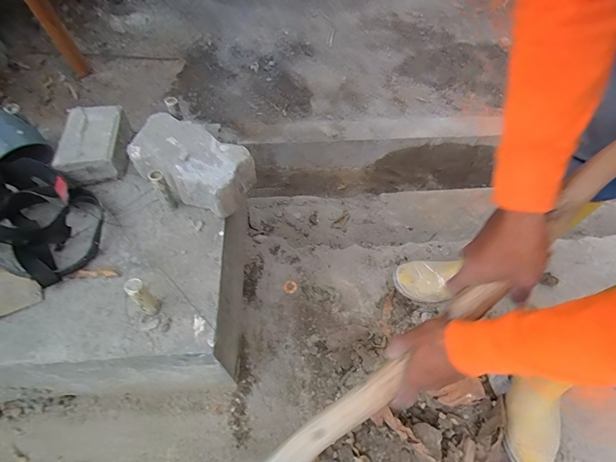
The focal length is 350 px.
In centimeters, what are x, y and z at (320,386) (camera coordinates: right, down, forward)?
(2.5, 30.8, 68.8)

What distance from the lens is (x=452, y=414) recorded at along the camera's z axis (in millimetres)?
647

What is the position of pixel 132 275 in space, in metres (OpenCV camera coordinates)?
(-0.285, 0.072, 0.563)

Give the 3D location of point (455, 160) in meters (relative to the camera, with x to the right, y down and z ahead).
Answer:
(0.568, -0.272, 1.337)

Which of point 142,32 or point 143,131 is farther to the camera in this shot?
point 142,32

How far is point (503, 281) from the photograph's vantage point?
400 mm

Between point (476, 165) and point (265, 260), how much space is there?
3.131 feet

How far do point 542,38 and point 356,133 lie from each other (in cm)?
93.5

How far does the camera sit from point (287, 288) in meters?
0.808

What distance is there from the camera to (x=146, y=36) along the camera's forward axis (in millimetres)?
1494

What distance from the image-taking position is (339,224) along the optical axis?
1.020 meters

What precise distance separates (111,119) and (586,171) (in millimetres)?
773

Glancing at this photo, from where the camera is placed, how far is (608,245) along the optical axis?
0.912 m

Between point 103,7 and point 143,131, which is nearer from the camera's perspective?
point 143,131

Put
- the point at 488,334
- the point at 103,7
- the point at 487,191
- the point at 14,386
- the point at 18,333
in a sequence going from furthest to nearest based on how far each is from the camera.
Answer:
the point at 103,7 → the point at 487,191 → the point at 14,386 → the point at 18,333 → the point at 488,334

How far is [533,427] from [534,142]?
54.2 centimetres

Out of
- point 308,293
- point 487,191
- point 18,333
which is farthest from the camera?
point 487,191

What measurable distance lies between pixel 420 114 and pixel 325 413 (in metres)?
1.137

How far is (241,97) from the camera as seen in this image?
1.343 metres

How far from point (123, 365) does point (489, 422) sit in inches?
24.54

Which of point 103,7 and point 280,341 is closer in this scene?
point 280,341

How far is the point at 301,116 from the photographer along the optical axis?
4.204 ft

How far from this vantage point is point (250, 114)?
128.7 cm
